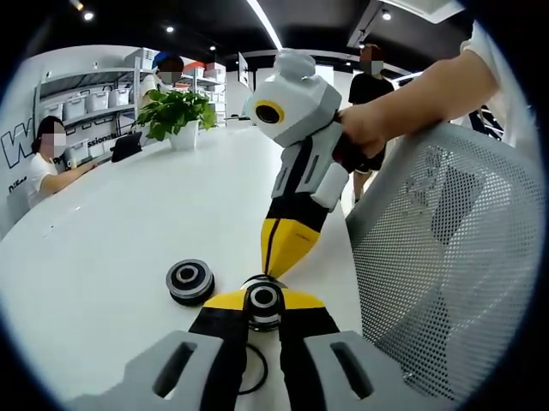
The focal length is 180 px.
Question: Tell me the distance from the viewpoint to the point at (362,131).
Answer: 15.1 centimetres

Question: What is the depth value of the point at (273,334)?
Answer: 11.1 centimetres

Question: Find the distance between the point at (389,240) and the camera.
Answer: 17.0 centimetres

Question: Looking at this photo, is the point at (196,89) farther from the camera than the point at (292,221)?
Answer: yes

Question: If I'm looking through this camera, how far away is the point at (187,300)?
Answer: 11.9 centimetres

